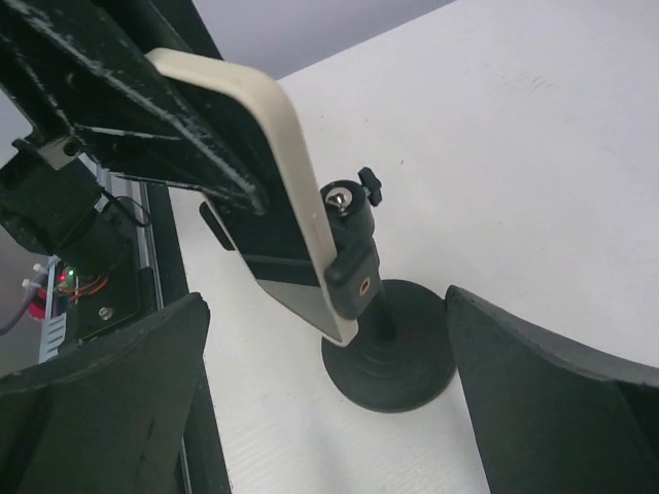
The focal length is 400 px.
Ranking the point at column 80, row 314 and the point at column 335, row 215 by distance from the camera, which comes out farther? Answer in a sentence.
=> Between the point at column 80, row 314 and the point at column 335, row 215, the object deeper in the scene is the point at column 80, row 314.
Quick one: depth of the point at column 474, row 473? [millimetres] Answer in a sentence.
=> From where the picture was taken, the point at column 474, row 473 is about 264 millimetres away.
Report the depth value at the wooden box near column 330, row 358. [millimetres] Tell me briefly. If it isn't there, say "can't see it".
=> can't see it
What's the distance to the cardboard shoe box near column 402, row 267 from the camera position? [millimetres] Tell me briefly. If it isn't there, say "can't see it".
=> can't see it
